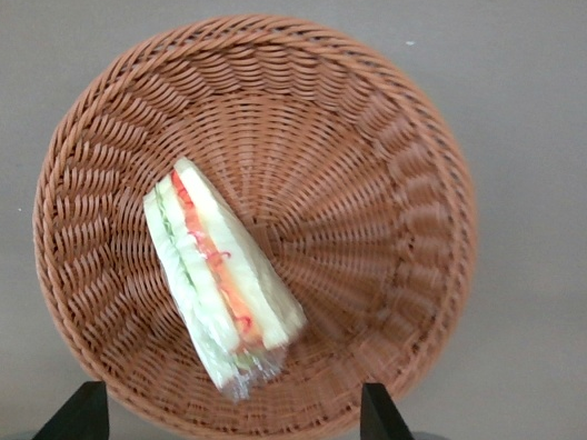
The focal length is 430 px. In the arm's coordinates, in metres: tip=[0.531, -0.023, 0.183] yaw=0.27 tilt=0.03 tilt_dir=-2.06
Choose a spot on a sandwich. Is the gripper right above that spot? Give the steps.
Sandwich: pixel (224, 285)
Where the gripper would land: (248, 328)
Offset right in the picture ≈ -0.015 m
Offset up in the picture ≈ 0.019 m
Picture right, in the arm's axes = (cos(yaw), sin(yaw)) = (cos(0.27), sin(0.27)) = (0.964, 0.267)
Picture up, in the arm's axes = (-sin(yaw), cos(yaw)) = (-0.267, 0.964)
Move = offset right * picture right + offset up * picture up = -0.015 * (0.964, 0.267) + 0.019 * (-0.267, 0.964) = (-0.020, 0.014) m
Goal = tip + move = (0.531, -0.023) + (-0.020, 0.014) = (0.511, -0.009) m
Distance to move = sqrt((-0.020)^2 + 0.014^2) = 0.024 m
Lined up (within 0.02 m)? 0.024 >= 0.02, so no
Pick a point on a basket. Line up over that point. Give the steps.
Basket: pixel (356, 201)
Where the gripper would land: (248, 328)
Offset right in the picture ≈ 0.074 m
Offset up in the picture ≈ 0.057 m
Picture right, in the arm's axes = (cos(yaw), sin(yaw)) = (cos(0.27), sin(0.27)) = (0.964, 0.267)
Picture up, in the arm's axes = (-sin(yaw), cos(yaw)) = (-0.267, 0.964)
Move = offset right * picture right + offset up * picture up = 0.074 * (0.964, 0.267) + 0.057 * (-0.267, 0.964) = (0.056, 0.075) m
Goal = tip + move = (0.531, -0.023) + (0.056, 0.075) = (0.587, 0.052) m
Distance to move = sqrt(0.056^2 + 0.075^2) = 0.094 m
Lined up before moving (within 0.02 m)? 0.094 >= 0.02, so no
